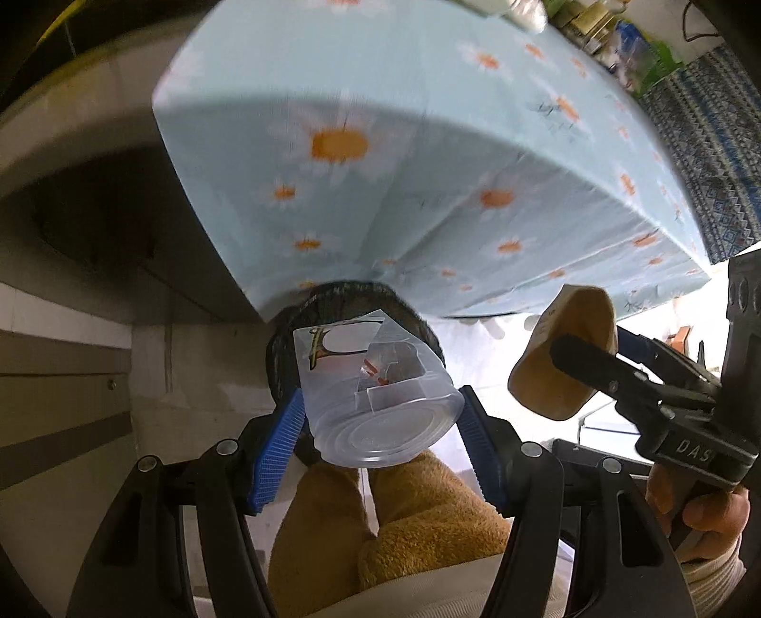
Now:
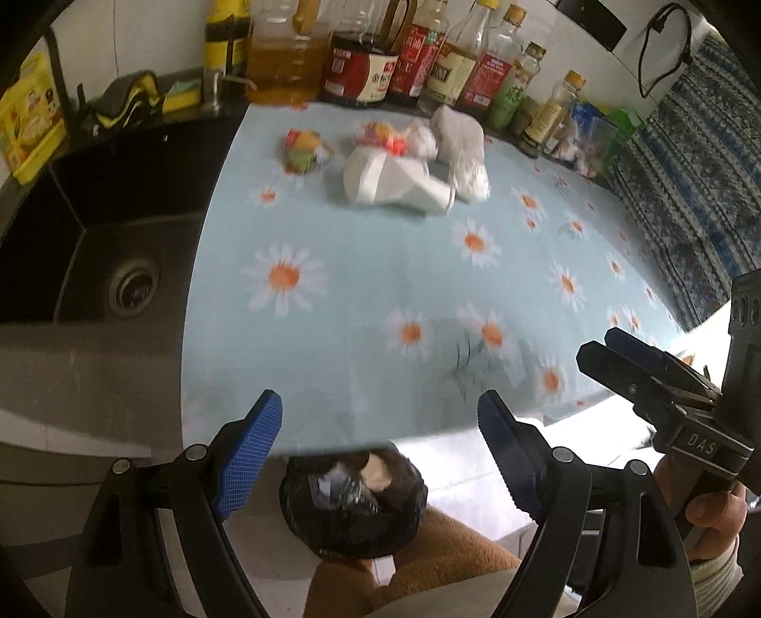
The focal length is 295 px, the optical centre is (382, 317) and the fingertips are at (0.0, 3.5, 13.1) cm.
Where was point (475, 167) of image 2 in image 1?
[534, 4]
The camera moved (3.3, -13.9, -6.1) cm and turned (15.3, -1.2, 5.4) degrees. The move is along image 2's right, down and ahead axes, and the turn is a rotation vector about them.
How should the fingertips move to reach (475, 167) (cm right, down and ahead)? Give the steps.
In image 1: (534, 4)
Lens distortion: too large to triangulate
Estimated depth ~ 27.3 cm
Right of the camera ~ 9.9 cm
Down from the camera ~ -16.0 cm
Offset = (right, down, depth) - fingertips = (9.9, -16.0, 27.3) - (0.0, 3.5, 13.1) = (9.9, -19.5, 14.2) cm
Between the fingers? no
